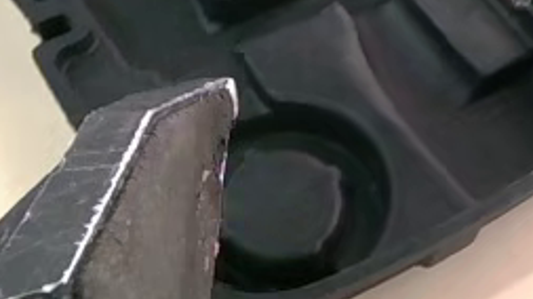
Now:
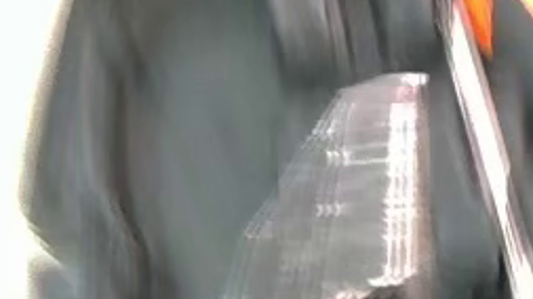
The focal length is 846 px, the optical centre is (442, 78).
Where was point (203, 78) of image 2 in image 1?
out of view
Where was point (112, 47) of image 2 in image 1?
out of view
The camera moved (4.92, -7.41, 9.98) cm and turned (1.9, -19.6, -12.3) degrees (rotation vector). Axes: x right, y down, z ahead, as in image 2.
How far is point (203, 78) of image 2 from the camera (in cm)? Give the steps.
Same point in image 1: out of view, so can't triangulate
Depth ≈ 21.9 cm
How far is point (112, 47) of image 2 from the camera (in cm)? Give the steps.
Same point in image 1: out of view, so can't triangulate
Depth ≈ 20.6 cm
